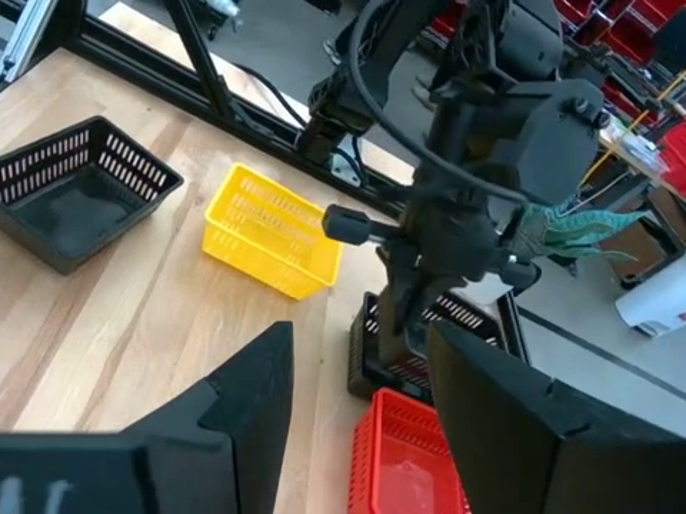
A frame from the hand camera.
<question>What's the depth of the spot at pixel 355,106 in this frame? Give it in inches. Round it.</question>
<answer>Maybe 23 inches.</answer>
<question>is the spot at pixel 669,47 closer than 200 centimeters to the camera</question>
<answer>No.</answer>
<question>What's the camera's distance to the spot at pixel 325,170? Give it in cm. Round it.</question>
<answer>The camera is 68 centimeters from the spot at pixel 325,170.</answer>
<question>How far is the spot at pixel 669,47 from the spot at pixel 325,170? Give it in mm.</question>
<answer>Somewhere around 4147 millimeters.</answer>
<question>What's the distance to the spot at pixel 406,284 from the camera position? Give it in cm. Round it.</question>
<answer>I'd say 40 centimeters.</answer>
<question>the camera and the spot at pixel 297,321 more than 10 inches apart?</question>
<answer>Yes.</answer>
